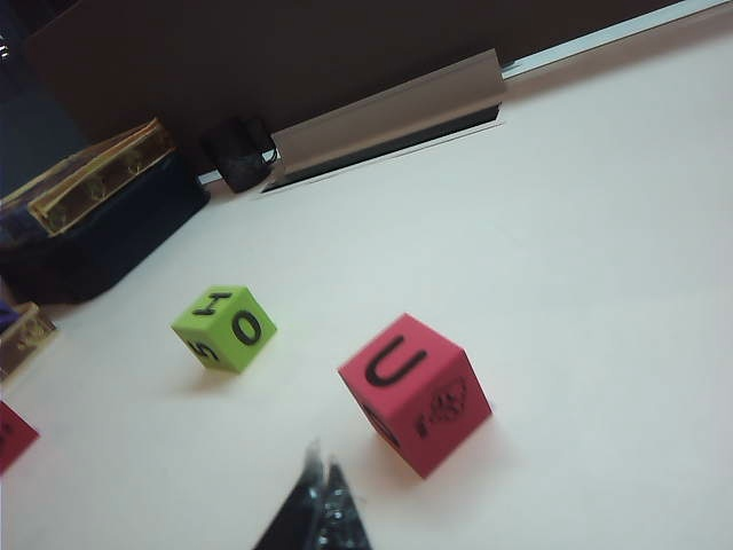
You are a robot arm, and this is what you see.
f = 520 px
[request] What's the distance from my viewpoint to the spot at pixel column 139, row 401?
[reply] Depth: 45.9 centimeters.
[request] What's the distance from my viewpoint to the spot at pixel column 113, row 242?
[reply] Depth: 75.2 centimeters.
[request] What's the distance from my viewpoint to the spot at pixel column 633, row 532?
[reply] Depth: 20.6 centimeters.
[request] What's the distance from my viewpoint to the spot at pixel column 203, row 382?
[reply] Depth: 43.8 centimeters.
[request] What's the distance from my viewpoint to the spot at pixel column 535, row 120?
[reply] Depth: 56.4 centimeters.
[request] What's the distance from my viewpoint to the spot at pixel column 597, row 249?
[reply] Depth: 35.1 centimeters.
